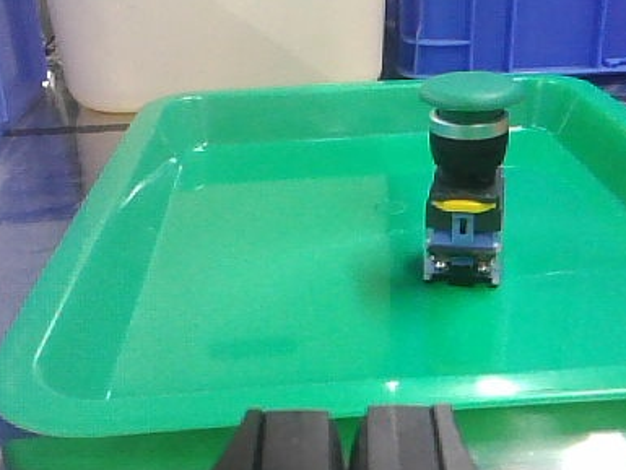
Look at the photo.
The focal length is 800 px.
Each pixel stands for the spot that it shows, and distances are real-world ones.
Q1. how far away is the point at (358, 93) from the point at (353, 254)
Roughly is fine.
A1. About 17 centimeters

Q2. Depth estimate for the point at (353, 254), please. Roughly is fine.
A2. About 34 centimeters

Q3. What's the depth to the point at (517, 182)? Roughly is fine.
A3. About 41 centimeters

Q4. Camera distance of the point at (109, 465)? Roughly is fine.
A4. About 22 centimeters

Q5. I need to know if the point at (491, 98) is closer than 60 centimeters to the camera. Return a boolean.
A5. True

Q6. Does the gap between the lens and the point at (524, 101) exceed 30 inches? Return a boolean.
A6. False

